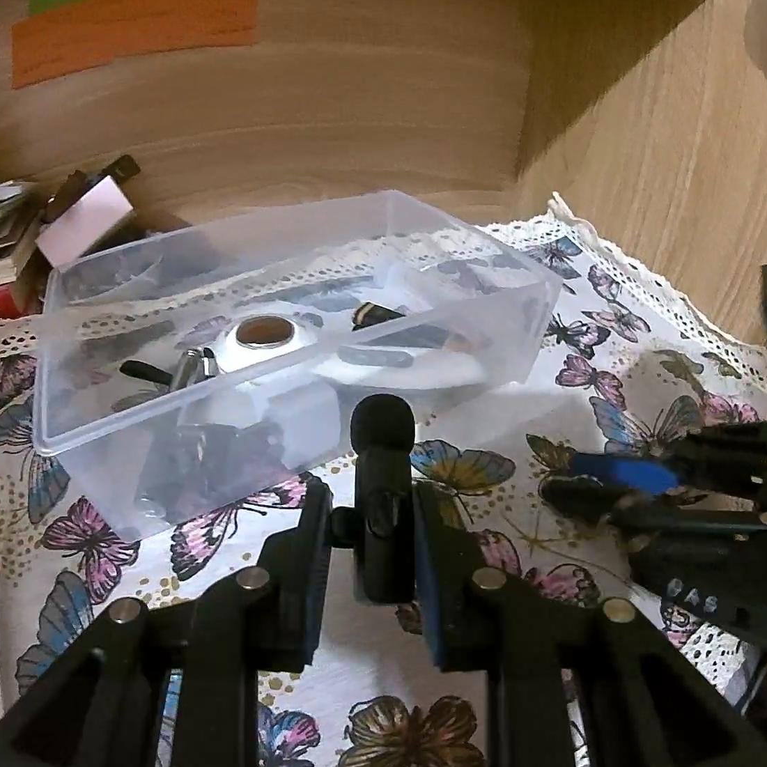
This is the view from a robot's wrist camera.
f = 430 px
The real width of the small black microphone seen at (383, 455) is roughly 15 millimeters.
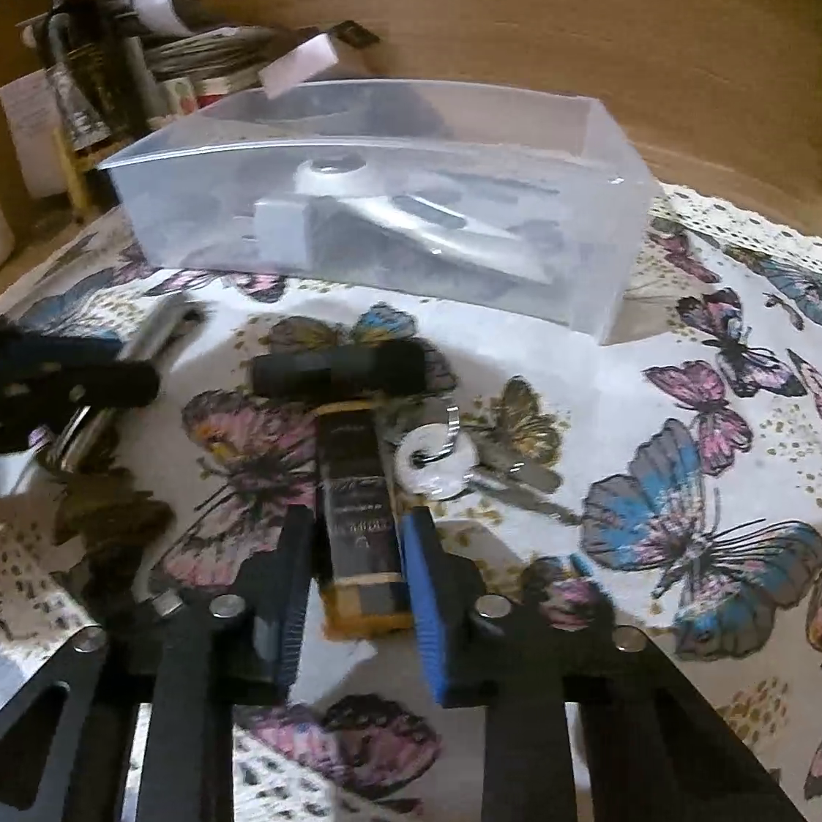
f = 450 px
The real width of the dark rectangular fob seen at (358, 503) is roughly 19 millimeters.
